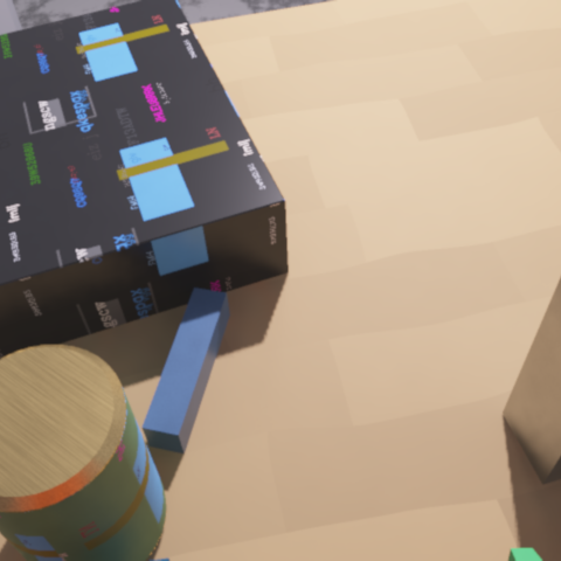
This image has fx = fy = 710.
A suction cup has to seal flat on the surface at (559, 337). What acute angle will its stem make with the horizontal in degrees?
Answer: 0
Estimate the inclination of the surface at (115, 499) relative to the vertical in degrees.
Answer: 0
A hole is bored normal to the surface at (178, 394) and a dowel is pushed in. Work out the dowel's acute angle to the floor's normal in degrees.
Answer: 0
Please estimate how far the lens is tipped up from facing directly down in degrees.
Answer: 39
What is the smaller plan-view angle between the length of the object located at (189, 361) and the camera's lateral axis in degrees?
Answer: 77
